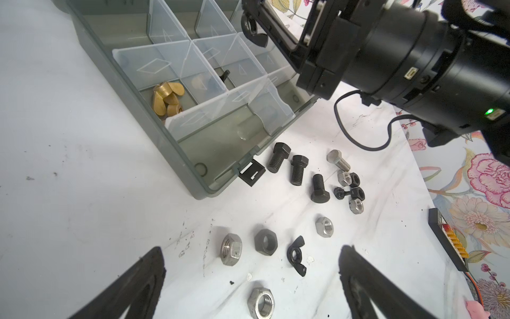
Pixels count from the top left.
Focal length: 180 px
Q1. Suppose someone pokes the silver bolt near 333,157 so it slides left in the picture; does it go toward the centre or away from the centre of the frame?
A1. Toward the centre

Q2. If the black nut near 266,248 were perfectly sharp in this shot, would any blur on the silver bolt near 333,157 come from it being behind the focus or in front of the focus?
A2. Behind the focus

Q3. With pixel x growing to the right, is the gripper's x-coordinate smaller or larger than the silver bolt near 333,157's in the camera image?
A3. Smaller

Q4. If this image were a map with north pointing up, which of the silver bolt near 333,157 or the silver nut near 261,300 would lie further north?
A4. The silver bolt

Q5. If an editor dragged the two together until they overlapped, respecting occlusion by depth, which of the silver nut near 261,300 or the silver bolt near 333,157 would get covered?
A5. The silver bolt

